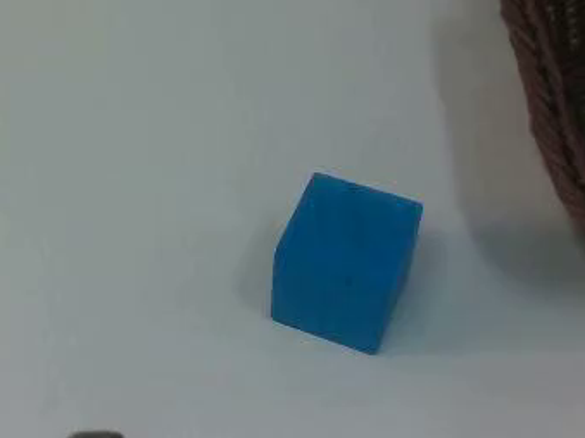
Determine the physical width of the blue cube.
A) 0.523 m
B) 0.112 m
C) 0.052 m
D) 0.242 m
C)
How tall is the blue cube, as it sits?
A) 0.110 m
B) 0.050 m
B)
